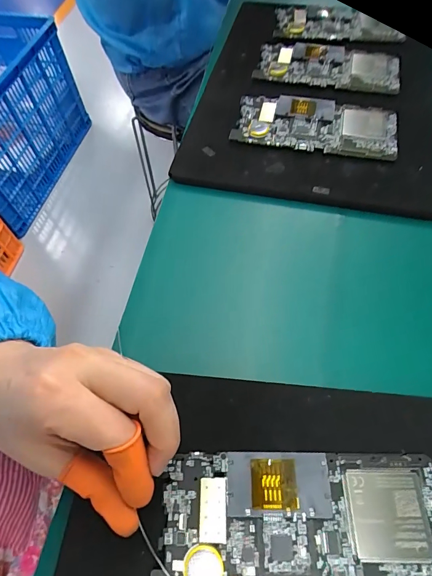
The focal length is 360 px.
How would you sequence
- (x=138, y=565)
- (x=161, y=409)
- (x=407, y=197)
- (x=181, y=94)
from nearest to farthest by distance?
(x=161, y=409) → (x=138, y=565) → (x=407, y=197) → (x=181, y=94)

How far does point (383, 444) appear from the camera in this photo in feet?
0.682

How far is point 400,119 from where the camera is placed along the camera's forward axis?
13.21 inches

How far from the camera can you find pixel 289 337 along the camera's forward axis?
1.214 feet

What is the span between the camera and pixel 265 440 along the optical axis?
0.210 metres

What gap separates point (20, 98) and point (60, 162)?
0.747ft

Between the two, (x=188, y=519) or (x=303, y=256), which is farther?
(x=303, y=256)

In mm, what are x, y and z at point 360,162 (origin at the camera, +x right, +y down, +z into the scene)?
(130, -113, 320)

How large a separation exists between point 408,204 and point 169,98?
50.5cm

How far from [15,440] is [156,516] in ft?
0.280

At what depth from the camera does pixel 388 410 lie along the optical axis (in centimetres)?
21.9

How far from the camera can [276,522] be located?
191 mm

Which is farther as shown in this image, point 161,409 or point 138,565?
point 138,565

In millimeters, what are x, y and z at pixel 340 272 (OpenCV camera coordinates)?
(118, -15, 340)

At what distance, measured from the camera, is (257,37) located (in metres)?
0.393

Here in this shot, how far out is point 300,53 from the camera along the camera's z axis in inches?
15.03

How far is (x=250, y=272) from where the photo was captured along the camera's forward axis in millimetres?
357

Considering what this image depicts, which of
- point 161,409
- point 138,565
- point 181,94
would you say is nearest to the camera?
point 161,409

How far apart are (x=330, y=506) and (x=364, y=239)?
21.9cm

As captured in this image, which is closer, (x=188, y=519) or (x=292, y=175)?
(x=188, y=519)

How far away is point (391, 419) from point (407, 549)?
2.52 inches

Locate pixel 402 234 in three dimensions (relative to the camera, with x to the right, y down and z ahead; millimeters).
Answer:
(163, -47, 311)

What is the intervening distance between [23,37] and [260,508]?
170.3 cm
